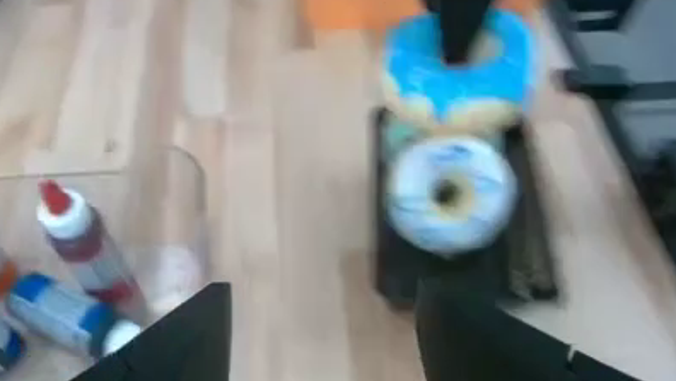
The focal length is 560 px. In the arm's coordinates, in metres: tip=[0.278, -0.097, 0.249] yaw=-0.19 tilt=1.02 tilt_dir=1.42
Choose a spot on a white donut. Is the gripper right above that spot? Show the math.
White donut: pixel (453, 180)
Where the gripper would land: below the image
Gap right in the image ≈ 0.091 m
Gap up in the image ≈ 0.188 m
Image right, in the arm's axes = (cos(yaw), sin(yaw)) = (cos(-0.19), sin(-0.19)) = (0.982, -0.189)
Image up, in the arm's axes = (-sin(yaw), cos(yaw)) = (0.189, 0.982)
Move = gap right * image right + gap up * image up = 0.091 * (0.982, -0.189) + 0.188 * (0.189, 0.982) = (0.125, 0.167) m
Goal = tip + move = (0.278, -0.097) + (0.125, 0.167) = (0.403, 0.070) m
Distance to move = sqrt(0.125^2 + 0.167^2) = 0.209 m
Lined up (within 0.02 m)? 0.209 >= 0.02, so no
